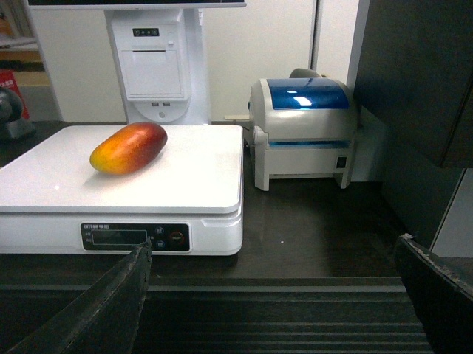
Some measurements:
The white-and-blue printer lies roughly 40.9 cm from the fingertips.
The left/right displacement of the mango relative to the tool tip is 15.5 cm to the left.
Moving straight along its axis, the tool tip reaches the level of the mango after 28.8 cm.
